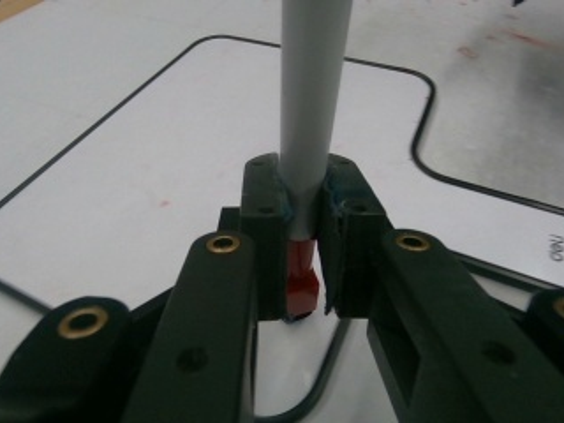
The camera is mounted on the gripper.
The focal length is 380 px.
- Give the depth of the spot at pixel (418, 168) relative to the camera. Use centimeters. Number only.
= 17.6
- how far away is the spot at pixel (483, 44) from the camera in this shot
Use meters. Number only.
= 0.254
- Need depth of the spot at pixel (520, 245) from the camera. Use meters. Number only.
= 0.147
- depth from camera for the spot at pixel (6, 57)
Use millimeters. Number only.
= 268
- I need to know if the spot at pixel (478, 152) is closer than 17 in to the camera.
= yep
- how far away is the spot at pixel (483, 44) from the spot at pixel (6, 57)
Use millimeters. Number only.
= 331
